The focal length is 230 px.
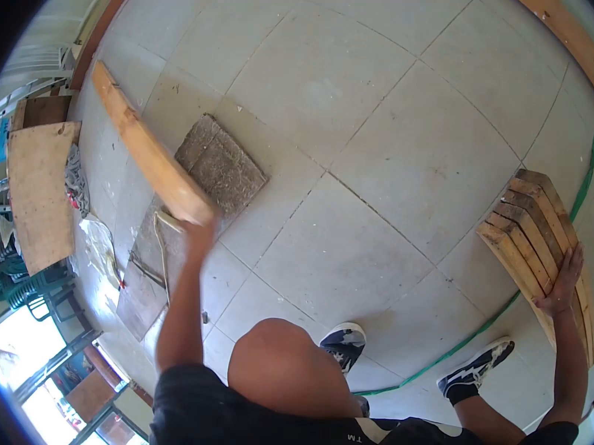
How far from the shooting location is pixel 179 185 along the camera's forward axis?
45.9cm

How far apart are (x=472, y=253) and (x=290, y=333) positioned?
39.3cm

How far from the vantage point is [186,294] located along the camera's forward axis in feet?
1.05

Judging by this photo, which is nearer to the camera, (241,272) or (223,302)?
(241,272)

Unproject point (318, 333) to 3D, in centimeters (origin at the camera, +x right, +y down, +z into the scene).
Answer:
(5.2, 28.7, 54.1)

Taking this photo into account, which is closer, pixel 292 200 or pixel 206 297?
pixel 292 200

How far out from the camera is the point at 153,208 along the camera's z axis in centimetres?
57.9

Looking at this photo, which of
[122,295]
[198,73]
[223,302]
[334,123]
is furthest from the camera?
[122,295]

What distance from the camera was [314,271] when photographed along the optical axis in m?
0.49

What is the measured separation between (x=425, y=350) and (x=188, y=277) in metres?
0.57

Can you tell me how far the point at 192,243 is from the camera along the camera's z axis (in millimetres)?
381

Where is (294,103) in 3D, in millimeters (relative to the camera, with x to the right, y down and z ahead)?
(-9, -236, 412)

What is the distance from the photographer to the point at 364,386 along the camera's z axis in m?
0.56

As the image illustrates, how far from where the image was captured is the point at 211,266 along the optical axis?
59.2 cm

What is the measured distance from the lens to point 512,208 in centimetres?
26.7

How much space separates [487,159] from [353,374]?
0.67 meters

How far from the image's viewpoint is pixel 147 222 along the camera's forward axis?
0.61 meters

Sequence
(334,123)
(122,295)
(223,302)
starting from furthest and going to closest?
(122,295)
(223,302)
(334,123)

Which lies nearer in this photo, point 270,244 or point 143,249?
point 270,244

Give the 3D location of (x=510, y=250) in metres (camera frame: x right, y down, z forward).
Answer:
(0.359, 0.048, 0.257)

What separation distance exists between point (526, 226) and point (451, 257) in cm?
17.7

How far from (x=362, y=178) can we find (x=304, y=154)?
0.396 ft

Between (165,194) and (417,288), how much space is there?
24.36 inches
